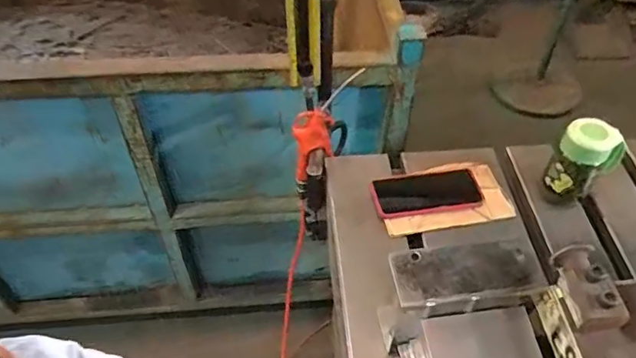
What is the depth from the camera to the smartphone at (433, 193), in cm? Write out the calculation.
Edge pixels: (374, 199), (478, 185)
True size across the line of sight ~ 16.2 cm
Size in pixels = sqrt((478 - 374)**2 + (199 - 185)**2) = 105 px
Focal length ~ 520 px
Distance from the camera = focal length * true size / size in pixels = 520 * 16.2 / 105 = 80.2 cm
